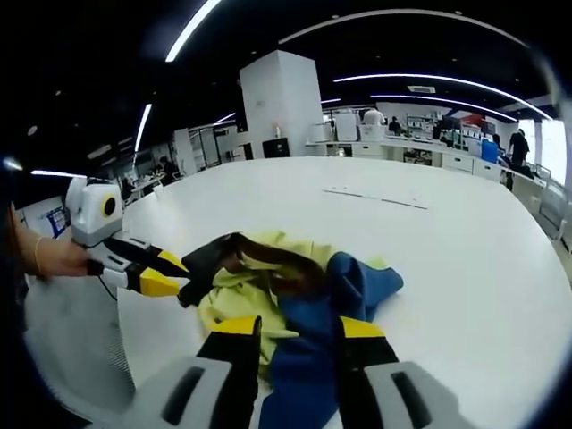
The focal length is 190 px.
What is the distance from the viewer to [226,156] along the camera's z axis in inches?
226.51

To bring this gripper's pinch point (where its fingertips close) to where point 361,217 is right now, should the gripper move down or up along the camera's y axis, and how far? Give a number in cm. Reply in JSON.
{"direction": "up", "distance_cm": 7.9}

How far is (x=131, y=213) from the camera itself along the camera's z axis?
0.780 meters

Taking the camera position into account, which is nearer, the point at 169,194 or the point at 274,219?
the point at 274,219

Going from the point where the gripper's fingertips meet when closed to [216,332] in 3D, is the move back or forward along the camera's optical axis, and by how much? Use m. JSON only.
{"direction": "back", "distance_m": 0.045}

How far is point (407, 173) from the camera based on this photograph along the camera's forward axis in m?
0.627

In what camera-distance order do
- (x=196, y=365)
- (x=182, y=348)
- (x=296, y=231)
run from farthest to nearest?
(x=296, y=231), (x=182, y=348), (x=196, y=365)

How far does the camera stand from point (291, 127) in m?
2.441

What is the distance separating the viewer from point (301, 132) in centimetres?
258.7

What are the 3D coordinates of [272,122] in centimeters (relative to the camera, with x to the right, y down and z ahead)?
(-33.5, -163.5, 254.3)

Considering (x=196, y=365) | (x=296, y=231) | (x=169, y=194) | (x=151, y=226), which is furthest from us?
(x=169, y=194)

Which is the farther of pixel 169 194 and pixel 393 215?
pixel 169 194

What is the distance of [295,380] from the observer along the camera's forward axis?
0.356ft

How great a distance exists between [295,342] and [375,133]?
2.372 m

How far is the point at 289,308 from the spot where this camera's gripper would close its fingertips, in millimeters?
41

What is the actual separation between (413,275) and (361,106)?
6898 mm

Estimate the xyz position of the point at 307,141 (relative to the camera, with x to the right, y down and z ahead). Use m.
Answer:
(0.191, -1.296, 2.560)

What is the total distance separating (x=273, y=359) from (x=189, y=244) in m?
0.321

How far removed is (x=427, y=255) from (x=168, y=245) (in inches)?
19.95

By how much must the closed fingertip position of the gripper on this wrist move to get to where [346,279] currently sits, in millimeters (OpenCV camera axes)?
(33, -14, 23)

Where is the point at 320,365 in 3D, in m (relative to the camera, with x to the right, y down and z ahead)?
(0.020, 0.102, 0.114)

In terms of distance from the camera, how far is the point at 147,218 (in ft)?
1.953

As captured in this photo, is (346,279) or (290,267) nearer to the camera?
(346,279)

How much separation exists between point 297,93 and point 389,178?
260.2 cm

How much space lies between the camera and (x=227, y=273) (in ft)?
0.681

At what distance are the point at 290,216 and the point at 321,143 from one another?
232.1 centimetres

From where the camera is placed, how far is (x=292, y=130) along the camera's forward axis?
2471 millimetres
